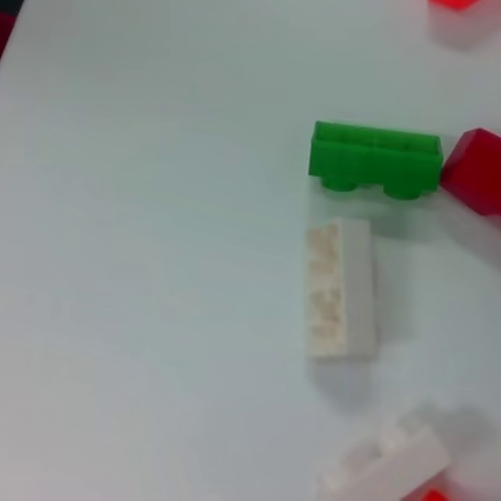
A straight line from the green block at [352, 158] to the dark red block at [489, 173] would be 3.3 cm long.
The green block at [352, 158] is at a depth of 19.4 cm.
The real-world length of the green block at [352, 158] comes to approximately 3.1 cm.
